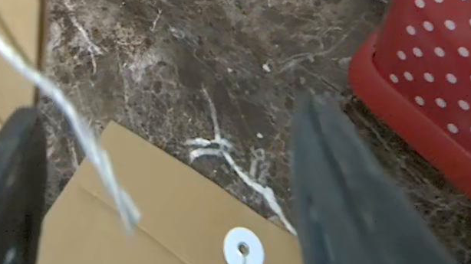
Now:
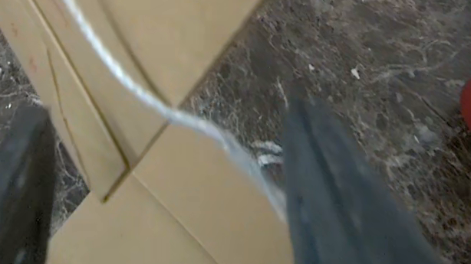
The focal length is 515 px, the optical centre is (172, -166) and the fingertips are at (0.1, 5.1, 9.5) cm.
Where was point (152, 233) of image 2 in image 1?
[106, 233]
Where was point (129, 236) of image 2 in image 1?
[84, 239]
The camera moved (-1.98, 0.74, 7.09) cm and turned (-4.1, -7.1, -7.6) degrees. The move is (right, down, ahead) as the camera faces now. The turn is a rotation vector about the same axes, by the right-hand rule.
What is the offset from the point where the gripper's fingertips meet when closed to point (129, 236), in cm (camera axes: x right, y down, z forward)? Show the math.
In image 1: (84, 239)
Lens distortion: small
Corrected for the turn = (84, 239) rotated by (4.1, 7.1, 7.6) degrees = (105, 166)
Parallax in y = 166 - 236 = -70 px
Pixels from centre = 166 - (-166) = 332 px
Depth = (focal length * move down - pixels from centre * move ahead) / parallax = (515 * 0.74 - 332 * 7.09) / (-70) = (381.1 - 2353.88) / (-70) = -1972.78 / (-70) = 28.2 cm
Right of the camera ≈ -2.4 cm
Down from the camera ≈ 20.6 cm
From the fingertips = (right, down, depth) - fingertips = (-2.4, 20.6, 28.2) - (0.1, 5.1, 9.5) = (-2.5, 15.5, 18.7) cm
Between the fingers? no
